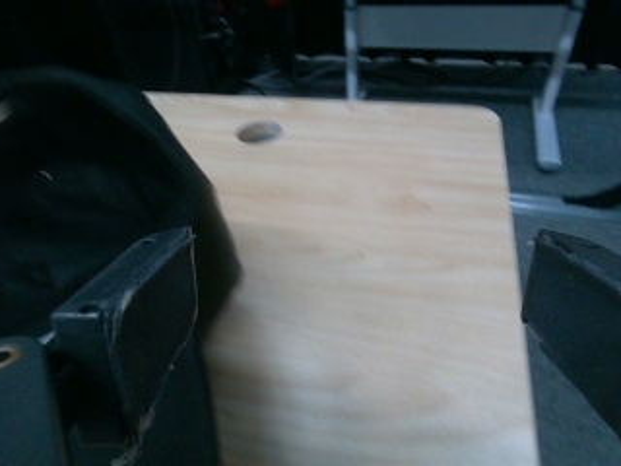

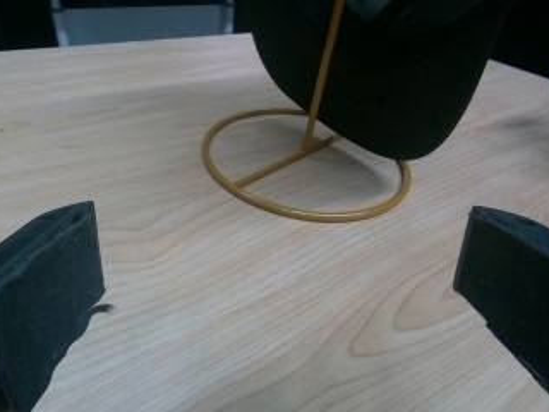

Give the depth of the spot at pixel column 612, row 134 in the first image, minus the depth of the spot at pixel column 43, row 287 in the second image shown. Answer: 142.9 cm
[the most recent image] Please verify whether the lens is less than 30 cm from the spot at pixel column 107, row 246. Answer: Yes
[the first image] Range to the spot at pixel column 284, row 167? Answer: 40.9 cm
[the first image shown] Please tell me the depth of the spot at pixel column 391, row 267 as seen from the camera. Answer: 30.1 cm
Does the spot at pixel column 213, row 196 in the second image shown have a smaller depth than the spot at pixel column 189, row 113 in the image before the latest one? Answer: Yes
